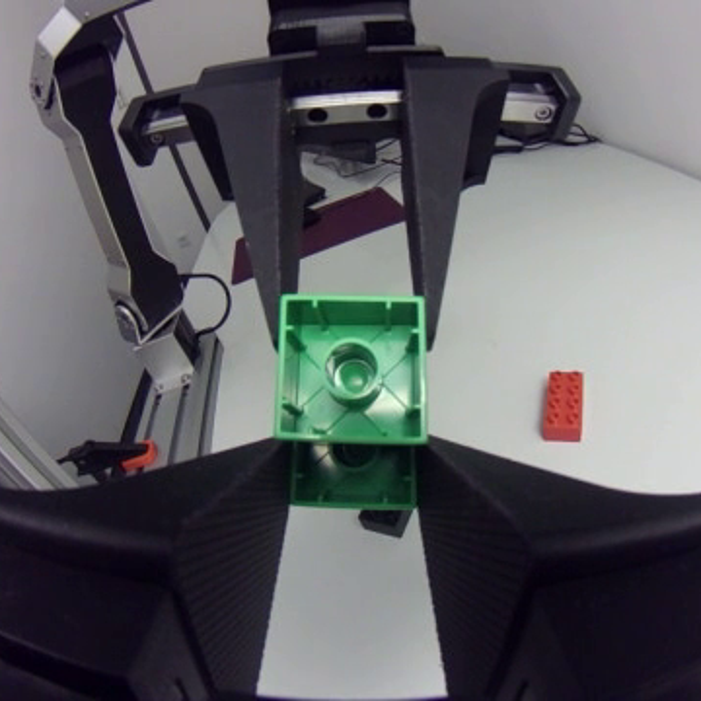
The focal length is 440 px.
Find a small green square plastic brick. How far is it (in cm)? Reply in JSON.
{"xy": [351, 382], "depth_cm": 9.8}
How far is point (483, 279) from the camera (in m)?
0.55
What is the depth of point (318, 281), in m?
0.68
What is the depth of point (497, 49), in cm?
114.9
